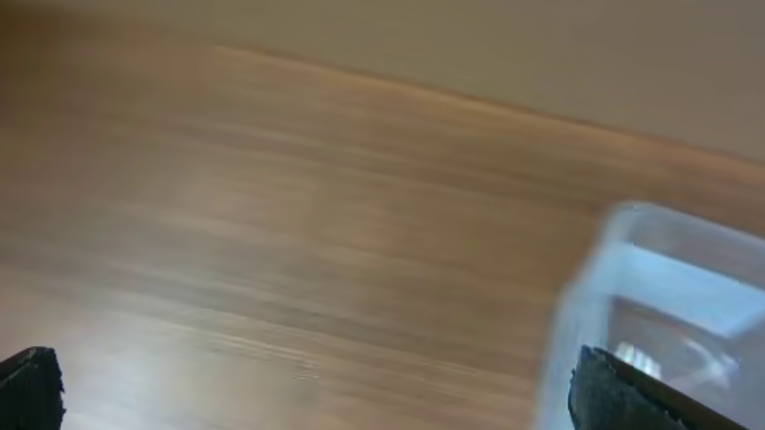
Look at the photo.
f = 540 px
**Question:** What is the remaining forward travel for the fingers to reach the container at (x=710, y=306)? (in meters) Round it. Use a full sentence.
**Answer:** The container at (x=710, y=306) lies ahead of the gripper tips, along the gripper axis, by 0.20 meters.

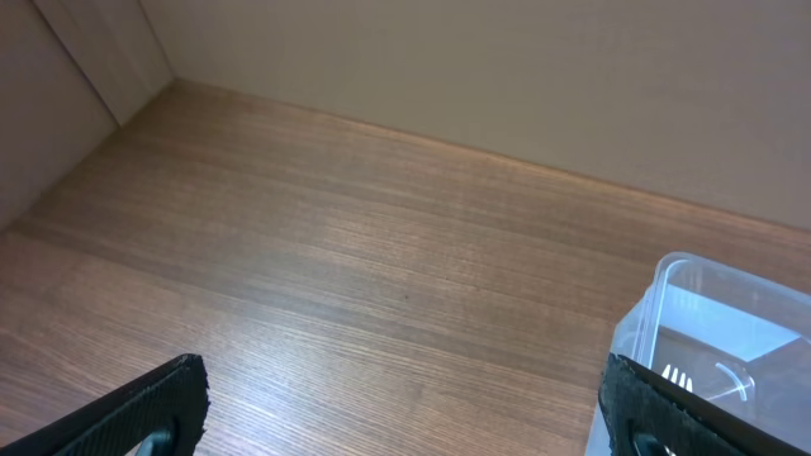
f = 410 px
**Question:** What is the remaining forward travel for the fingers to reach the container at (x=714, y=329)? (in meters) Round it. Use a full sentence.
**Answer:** The container at (x=714, y=329) lies ahead of the gripper tips, along the gripper axis, by 0.19 meters.

